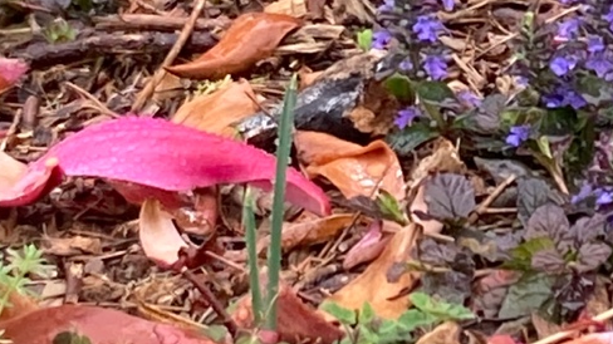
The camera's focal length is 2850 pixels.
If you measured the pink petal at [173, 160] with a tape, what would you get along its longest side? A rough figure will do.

108 mm

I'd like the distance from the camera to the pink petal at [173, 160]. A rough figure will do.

1136 mm

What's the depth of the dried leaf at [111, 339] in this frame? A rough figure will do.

1028 mm

